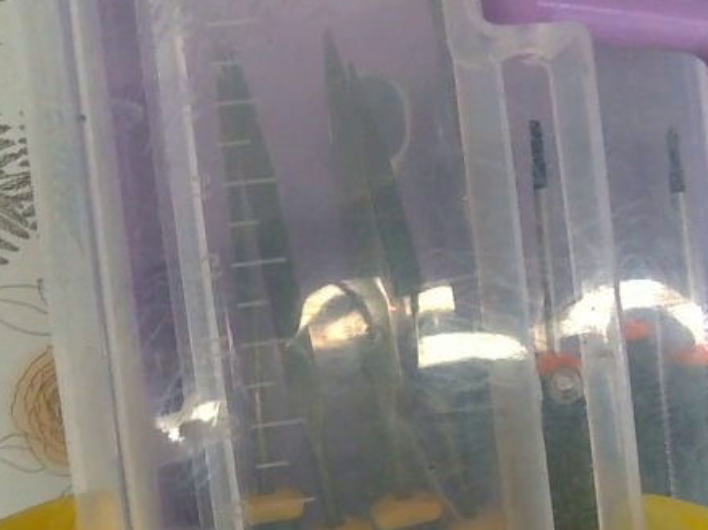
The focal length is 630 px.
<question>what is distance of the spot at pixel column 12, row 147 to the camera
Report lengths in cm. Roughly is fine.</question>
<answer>Approximately 19 cm</answer>
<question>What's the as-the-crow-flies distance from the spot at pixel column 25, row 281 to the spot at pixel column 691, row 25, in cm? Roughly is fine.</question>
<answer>Approximately 18 cm</answer>
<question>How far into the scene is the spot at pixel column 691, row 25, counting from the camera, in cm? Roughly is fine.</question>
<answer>Approximately 10 cm</answer>
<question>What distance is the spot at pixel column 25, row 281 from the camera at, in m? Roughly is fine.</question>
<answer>Approximately 0.19 m</answer>
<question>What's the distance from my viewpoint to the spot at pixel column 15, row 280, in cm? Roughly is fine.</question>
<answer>Approximately 19 cm</answer>
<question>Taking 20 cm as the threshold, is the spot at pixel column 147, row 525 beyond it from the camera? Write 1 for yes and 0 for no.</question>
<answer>0</answer>
